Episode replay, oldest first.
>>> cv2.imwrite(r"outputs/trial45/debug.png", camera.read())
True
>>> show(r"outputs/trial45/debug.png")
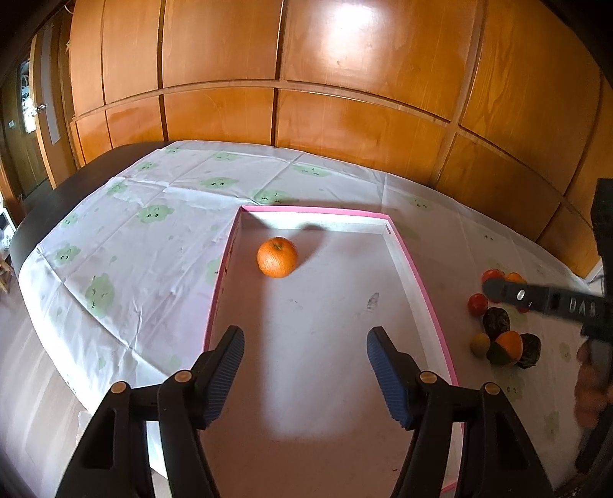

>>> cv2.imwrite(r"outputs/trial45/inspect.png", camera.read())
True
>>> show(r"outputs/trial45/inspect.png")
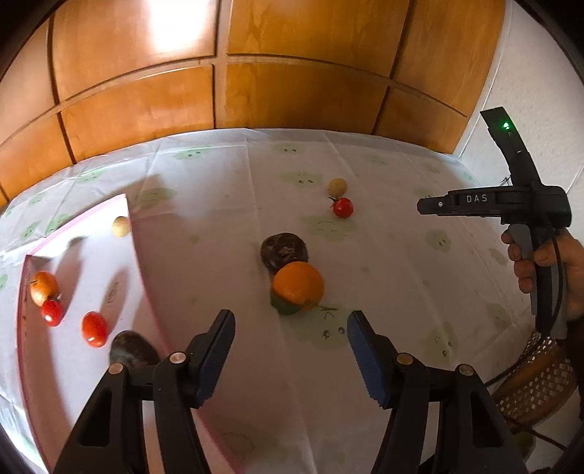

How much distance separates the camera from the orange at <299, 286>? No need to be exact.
~17 cm.
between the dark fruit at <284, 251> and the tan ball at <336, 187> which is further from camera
The tan ball.
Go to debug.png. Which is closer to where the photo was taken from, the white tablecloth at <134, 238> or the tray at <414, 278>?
The tray.
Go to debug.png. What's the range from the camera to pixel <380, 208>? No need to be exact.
~34 cm.
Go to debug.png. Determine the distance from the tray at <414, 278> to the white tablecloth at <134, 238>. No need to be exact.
~34 cm.
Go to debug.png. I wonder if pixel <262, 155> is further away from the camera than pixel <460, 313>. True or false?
True.
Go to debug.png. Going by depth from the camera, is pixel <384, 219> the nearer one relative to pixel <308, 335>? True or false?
False.
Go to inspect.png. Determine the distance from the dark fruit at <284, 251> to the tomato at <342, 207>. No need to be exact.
~11 cm.
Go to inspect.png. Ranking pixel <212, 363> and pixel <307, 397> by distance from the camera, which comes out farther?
Pixel <307, 397>.
